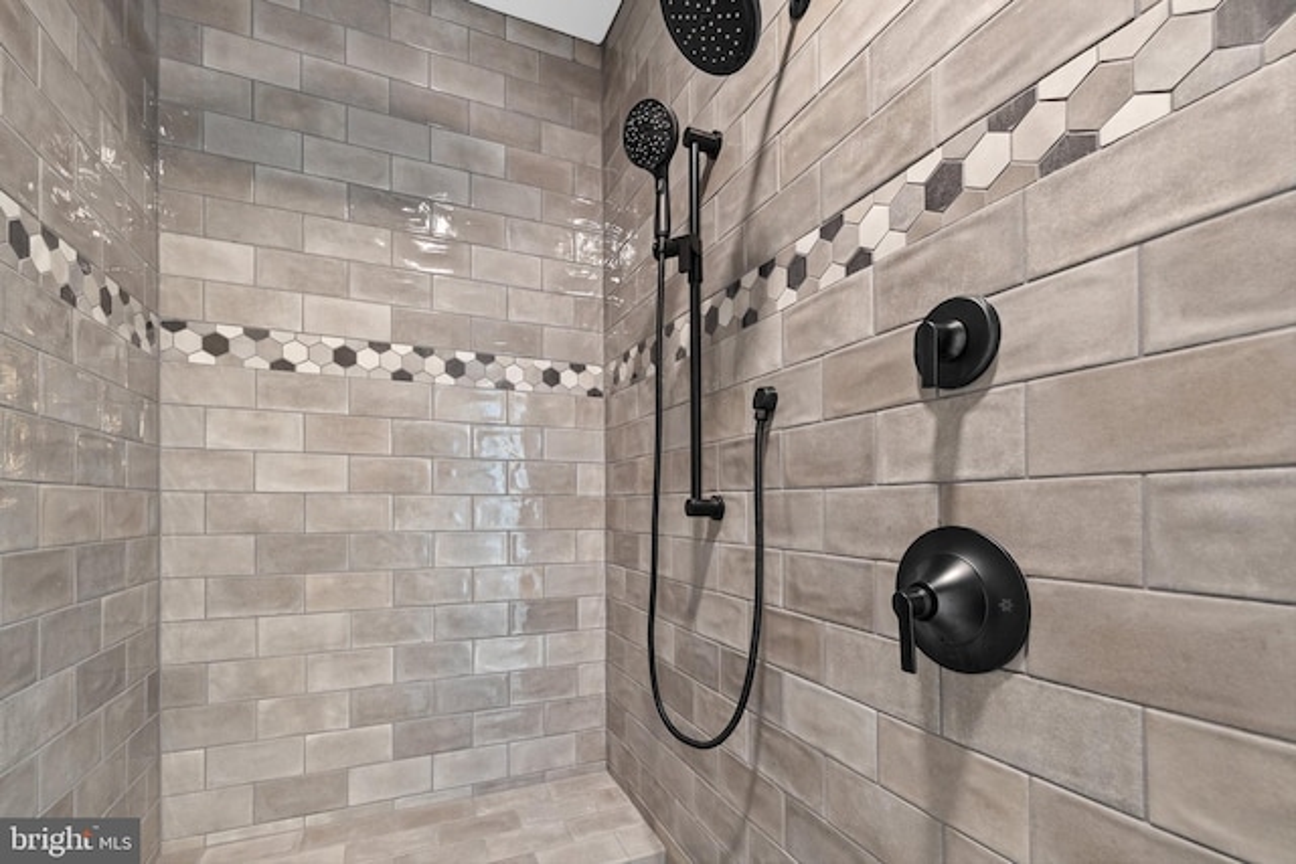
1. how far away is the handheld shower head at 653,154 from the black diverter knob at 960,601
Answer in centimeters.
87.7 cm
2. how far away is the beige subway tile at 1161,175 from point 357,347
Answer in centimeters.
136.1 cm
3. how far away is point 557,148 from point 877,73
Answer in centimeters.
98.3 cm
